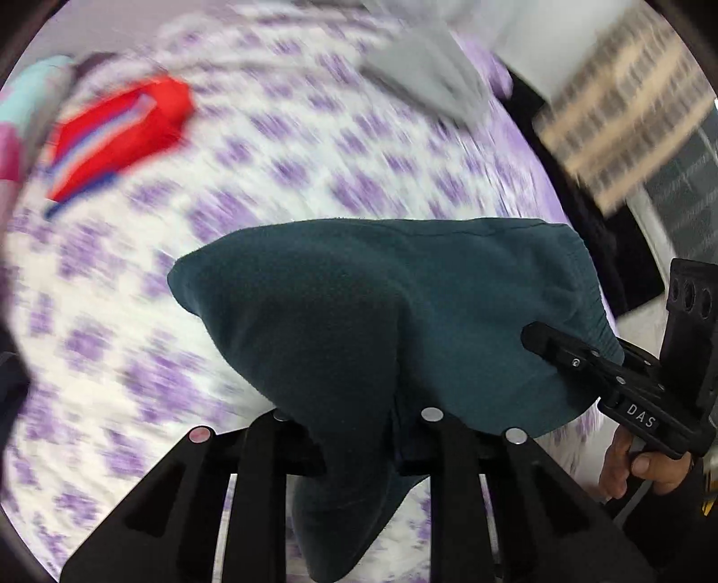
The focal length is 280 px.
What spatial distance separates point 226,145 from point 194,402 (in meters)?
0.266

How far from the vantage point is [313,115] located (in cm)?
32.2

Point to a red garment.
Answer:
(121,130)

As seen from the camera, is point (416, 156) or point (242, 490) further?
point (416, 156)

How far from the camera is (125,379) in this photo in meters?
0.150

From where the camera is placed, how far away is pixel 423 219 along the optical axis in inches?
12.26

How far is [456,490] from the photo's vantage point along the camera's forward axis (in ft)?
0.158

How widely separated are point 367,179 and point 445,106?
279mm

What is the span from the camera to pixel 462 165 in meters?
0.397

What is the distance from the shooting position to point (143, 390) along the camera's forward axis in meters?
0.154

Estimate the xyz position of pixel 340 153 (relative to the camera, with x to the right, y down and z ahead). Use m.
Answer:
(-0.020, -0.173, 0.307)

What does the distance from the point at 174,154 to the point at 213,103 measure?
112 mm

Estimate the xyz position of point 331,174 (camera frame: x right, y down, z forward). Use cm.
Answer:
(-2.8, -13.4, 28.8)

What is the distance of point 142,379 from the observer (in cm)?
15.7

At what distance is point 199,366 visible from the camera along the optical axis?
6.96 inches

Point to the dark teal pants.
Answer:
[359, 314]

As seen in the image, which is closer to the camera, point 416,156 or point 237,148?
point 237,148

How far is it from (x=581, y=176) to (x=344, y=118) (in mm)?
632

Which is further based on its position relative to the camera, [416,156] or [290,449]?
[416,156]
